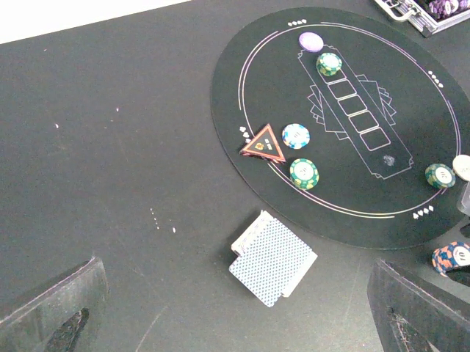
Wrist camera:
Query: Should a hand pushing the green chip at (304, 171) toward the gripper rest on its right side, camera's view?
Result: yes
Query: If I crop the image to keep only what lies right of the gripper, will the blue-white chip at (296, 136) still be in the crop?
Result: yes
